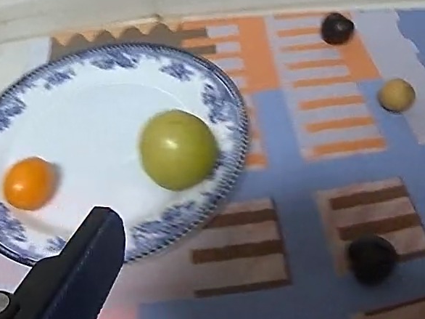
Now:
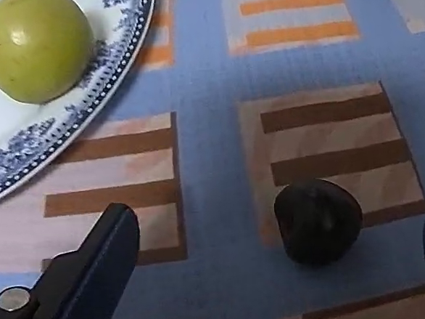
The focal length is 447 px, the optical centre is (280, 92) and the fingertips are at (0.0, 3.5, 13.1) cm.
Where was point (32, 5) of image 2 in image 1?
[183, 125]
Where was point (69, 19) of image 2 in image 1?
[207, 136]
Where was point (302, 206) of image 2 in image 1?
[365, 247]
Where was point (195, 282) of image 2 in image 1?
[299, 297]
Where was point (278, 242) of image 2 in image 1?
[347, 272]
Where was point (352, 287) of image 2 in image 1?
[393, 295]
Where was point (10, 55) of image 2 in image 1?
[168, 159]
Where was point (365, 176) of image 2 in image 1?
[395, 234]
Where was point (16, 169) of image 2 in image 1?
[174, 233]
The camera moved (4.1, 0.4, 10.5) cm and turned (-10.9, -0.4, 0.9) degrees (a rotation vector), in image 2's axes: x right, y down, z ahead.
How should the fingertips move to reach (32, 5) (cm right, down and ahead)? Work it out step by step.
In image 1: (183, 125)
Lens distortion: too large to triangulate
Depth by eye ≈ 15.2 cm
Right of the camera ≈ -9.6 cm
Down from the camera ≈ -3.4 cm
From the fingertips = (right, down, depth) - fingertips = (-9.6, -3.4, 15.2) - (0.0, 3.5, 13.1) = (-9.6, -6.9, 2.1) cm
If I closed now, would that point be between the fingertips? no
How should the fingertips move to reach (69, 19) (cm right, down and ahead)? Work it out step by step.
In image 1: (207, 136)
Lens distortion: too large to triangulate
Depth by eye ≈ 15.9 cm
Right of the camera ≈ -8.2 cm
Down from the camera ≈ -2.9 cm
From the fingertips = (right, down, depth) - fingertips = (-8.2, -2.9, 15.9) - (0.0, 3.5, 13.1) = (-8.2, -6.4, 2.8) cm
If I closed now, would that point be between the fingertips? no
